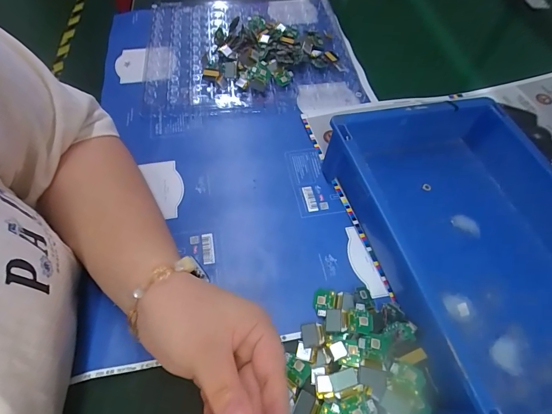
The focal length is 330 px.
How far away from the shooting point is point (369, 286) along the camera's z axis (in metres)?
0.309

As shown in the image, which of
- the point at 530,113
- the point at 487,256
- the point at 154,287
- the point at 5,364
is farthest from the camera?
the point at 530,113

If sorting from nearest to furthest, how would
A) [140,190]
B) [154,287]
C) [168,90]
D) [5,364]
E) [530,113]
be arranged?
[5,364] → [154,287] → [140,190] → [168,90] → [530,113]

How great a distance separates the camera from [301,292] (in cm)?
30.5

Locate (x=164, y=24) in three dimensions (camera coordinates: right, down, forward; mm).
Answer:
(-175, -285, 514)

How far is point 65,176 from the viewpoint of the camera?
0.272 meters

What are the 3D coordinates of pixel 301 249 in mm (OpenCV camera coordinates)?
(25, 43, 330)

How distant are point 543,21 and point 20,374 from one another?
3.337ft

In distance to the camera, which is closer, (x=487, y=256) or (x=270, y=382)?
(x=270, y=382)

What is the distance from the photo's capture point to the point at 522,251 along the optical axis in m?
0.347

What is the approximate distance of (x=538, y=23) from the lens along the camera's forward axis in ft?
2.341

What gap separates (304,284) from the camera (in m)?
0.310

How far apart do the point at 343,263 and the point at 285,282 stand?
6.1 cm

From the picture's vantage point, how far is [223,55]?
0.466 m

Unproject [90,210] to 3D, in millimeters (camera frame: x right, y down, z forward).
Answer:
(-148, 3, 262)

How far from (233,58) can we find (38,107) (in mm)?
264

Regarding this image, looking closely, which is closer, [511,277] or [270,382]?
[270,382]

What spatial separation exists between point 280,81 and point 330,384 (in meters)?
0.365

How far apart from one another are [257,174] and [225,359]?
0.222m

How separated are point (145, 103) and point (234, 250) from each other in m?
0.237

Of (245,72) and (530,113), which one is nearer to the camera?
(245,72)

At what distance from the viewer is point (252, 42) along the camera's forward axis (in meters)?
0.465

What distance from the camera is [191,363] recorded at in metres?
0.199
